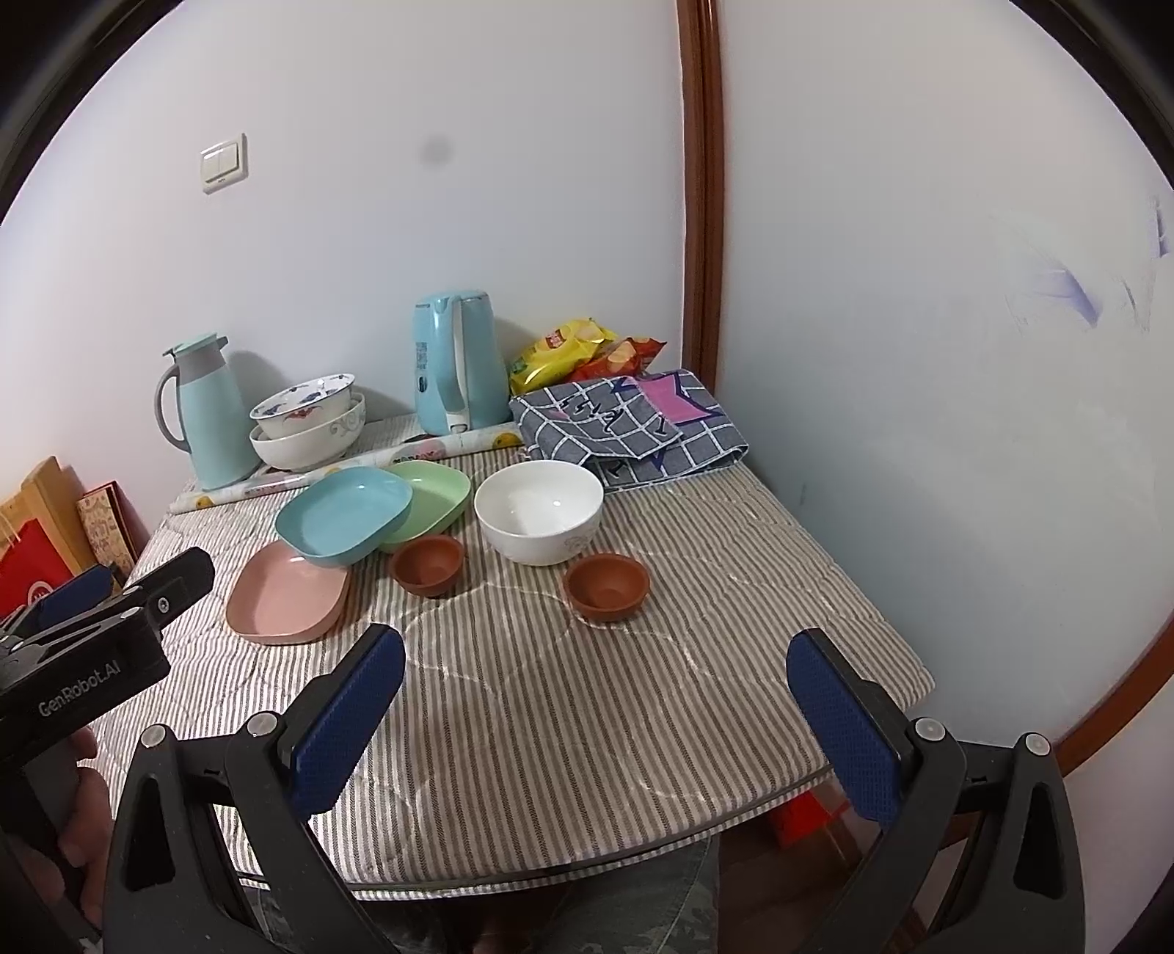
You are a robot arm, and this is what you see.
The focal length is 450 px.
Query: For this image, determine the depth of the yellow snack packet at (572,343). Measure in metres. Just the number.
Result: 0.664
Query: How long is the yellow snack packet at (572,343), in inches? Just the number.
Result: 6.4
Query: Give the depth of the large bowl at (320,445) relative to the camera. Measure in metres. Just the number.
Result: 0.531
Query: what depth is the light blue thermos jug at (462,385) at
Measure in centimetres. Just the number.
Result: 57.8
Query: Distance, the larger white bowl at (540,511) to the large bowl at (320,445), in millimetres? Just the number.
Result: 337
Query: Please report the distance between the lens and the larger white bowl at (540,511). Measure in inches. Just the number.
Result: 18.3
